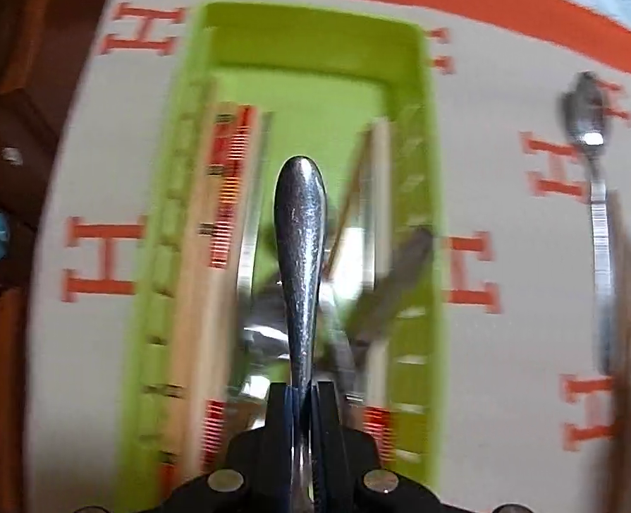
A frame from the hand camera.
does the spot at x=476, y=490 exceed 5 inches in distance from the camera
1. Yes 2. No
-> 1
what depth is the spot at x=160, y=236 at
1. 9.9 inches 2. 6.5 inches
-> 2
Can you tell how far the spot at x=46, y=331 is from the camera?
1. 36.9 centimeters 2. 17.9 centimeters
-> 2
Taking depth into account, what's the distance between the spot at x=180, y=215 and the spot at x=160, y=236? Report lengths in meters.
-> 0.025 meters
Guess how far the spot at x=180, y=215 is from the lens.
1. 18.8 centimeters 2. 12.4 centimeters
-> 1
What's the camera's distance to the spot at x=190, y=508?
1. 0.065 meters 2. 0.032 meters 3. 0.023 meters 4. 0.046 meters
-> 1
